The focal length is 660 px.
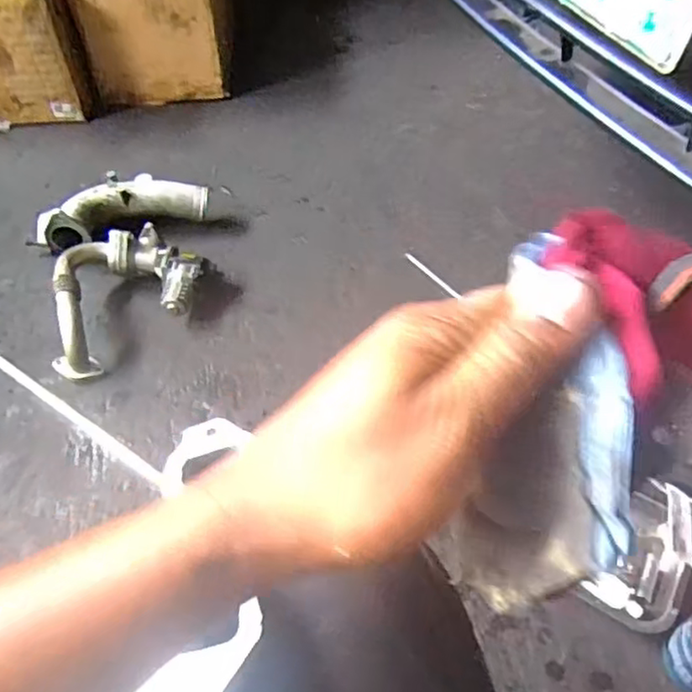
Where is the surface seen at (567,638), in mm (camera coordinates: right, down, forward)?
(276, 365, 790)

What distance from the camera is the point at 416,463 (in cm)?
20.6

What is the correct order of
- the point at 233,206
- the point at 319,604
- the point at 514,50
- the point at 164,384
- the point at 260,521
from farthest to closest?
1. the point at 233,206
2. the point at 164,384
3. the point at 514,50
4. the point at 319,604
5. the point at 260,521

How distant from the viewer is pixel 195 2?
136.3 cm

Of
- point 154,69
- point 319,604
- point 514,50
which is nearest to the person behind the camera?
point 319,604

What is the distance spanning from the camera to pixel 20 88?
4.506 feet

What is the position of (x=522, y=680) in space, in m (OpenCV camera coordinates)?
(0.203, 0.384, 0.724)

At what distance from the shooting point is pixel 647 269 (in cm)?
23.3

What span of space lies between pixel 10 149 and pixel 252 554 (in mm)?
1436

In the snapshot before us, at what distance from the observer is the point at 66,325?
0.990 m

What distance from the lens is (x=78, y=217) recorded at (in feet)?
3.687

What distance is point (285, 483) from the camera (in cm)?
21.2

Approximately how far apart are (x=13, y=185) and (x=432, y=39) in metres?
1.191

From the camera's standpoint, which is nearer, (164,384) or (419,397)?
(419,397)

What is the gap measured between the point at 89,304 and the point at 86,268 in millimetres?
60

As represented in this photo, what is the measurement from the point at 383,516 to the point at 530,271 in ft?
0.316

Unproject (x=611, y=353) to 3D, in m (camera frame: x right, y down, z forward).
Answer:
(0.088, 0.003, 0.216)

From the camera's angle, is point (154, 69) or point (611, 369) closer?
point (611, 369)

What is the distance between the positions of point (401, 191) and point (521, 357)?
117.7 cm

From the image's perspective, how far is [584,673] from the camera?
77.2cm

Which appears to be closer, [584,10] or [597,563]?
[597,563]

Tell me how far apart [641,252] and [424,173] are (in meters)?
1.175

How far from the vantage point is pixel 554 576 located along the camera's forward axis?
247 mm
